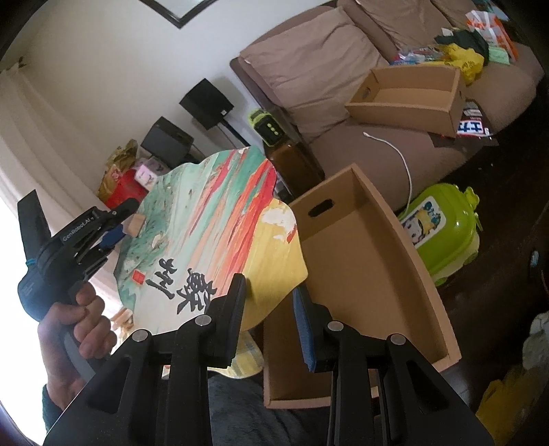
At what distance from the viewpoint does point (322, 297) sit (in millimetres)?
391

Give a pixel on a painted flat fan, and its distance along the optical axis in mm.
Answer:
(213, 223), 170 mm

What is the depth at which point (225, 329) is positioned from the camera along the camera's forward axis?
76 mm

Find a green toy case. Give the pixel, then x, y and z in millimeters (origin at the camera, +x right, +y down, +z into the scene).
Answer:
(443, 233), at (388, 14, 355)

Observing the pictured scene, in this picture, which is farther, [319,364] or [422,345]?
[422,345]

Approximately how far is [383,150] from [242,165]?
47.4 centimetres

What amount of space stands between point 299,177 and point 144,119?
105.1cm

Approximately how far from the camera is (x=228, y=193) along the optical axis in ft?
0.575

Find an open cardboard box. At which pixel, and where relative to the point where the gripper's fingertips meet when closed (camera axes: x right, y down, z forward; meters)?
(360, 274), offset (0.169, 0.053, 0.233)

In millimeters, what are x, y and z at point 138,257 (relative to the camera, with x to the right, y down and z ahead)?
(-139, 32, 191)

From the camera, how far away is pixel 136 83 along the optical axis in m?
0.809

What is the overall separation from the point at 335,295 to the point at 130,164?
1062mm

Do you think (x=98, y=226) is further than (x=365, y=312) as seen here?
No

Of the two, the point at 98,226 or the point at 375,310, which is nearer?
the point at 98,226

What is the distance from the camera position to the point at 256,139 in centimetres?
116.4

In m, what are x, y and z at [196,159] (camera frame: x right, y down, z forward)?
(-0.387, -0.361, 1.025)

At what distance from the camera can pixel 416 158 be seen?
1.366 feet

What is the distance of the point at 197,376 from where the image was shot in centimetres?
4.8

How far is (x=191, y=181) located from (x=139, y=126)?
1.175m

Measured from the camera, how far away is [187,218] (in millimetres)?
186
